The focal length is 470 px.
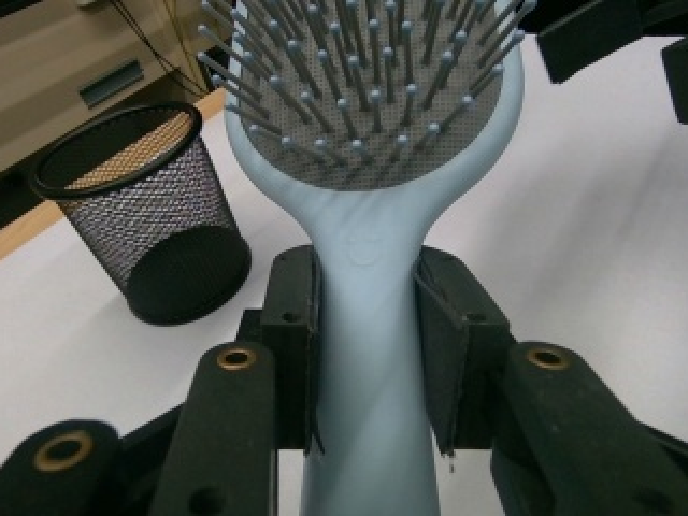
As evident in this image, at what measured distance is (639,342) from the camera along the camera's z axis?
0.678ft

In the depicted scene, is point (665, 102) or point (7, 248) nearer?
point (665, 102)

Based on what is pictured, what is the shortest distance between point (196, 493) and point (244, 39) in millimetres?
85

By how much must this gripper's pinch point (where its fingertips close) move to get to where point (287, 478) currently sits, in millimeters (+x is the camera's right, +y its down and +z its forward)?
(-26, 83, 76)

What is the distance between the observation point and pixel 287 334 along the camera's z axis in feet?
0.243

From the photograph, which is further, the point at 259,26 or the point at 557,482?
the point at 259,26

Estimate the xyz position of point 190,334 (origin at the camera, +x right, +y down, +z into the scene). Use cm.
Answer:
(-8.7, 4.3, 25.7)

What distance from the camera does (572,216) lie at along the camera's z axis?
270mm

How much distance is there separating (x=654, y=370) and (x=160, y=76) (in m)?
1.589

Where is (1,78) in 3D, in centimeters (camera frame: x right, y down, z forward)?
(-87.4, -45.8, 112.6)

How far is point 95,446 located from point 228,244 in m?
0.214

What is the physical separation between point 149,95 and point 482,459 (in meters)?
1.606

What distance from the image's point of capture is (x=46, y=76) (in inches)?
47.52

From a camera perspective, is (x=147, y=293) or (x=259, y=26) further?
(x=147, y=293)

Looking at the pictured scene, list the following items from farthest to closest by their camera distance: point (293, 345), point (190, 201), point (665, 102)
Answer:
1. point (665, 102)
2. point (190, 201)
3. point (293, 345)

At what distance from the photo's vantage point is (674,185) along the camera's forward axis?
27.2cm

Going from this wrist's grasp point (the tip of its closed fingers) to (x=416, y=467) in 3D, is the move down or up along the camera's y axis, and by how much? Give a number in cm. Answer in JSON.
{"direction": "down", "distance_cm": 2.9}

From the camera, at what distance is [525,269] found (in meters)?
0.248

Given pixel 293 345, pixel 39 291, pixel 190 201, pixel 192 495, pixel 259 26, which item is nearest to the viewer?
pixel 192 495

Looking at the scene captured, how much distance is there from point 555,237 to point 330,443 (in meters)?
0.218

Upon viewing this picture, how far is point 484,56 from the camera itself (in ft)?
0.288

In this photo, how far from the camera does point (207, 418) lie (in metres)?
0.058

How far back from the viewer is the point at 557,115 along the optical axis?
13.68 inches

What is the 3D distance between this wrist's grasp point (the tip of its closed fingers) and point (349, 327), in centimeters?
2.6

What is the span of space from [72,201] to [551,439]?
0.213 m

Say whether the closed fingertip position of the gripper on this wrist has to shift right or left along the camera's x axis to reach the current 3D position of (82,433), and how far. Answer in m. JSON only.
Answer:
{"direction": "left", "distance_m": 0.036}

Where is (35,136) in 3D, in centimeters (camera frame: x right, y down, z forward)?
(-85.7, -33.8, 123.6)
